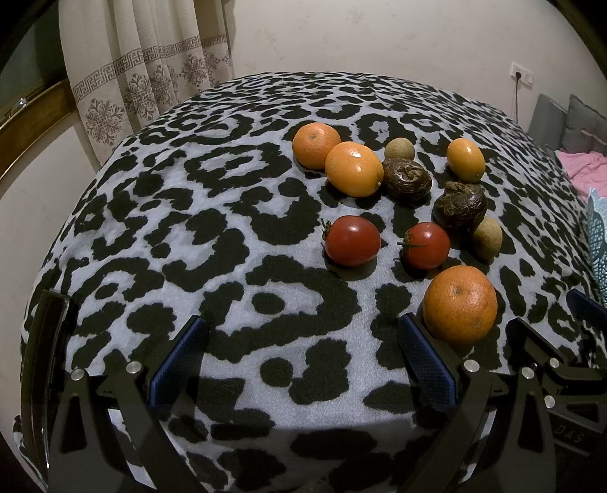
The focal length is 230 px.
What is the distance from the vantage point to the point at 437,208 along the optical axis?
0.137 metres

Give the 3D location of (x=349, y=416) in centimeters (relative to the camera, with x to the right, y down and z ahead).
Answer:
(2.0, 7.3, 8.0)

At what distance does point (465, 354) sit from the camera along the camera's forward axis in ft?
0.301

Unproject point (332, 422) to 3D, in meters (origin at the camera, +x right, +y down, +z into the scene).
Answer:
(0.012, 0.075, 0.078)

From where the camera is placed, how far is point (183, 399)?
0.083 metres

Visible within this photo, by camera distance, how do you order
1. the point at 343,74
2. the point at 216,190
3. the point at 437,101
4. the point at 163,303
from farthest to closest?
the point at 343,74 > the point at 437,101 > the point at 216,190 > the point at 163,303

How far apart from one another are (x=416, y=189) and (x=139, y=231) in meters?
0.209

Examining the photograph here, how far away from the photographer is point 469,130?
0.236m

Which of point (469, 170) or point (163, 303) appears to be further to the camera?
point (469, 170)

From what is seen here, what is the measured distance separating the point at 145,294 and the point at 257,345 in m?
0.079

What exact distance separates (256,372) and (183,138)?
24.8 centimetres

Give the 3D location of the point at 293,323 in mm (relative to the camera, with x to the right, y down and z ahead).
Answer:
(-5, 37, 110)

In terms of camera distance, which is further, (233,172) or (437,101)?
(437,101)

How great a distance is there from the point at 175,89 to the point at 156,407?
0.955 m

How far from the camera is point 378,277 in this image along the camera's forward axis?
0.407 ft

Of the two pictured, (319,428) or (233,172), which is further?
(233,172)

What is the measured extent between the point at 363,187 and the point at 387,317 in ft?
0.278

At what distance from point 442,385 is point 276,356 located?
7.2 centimetres

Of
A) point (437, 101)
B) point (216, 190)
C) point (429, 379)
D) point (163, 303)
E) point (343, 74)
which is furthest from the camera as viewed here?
point (343, 74)

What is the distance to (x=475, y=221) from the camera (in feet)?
0.392

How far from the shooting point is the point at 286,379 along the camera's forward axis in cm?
9.2

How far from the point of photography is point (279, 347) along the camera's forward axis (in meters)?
0.102

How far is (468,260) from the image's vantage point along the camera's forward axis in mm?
127
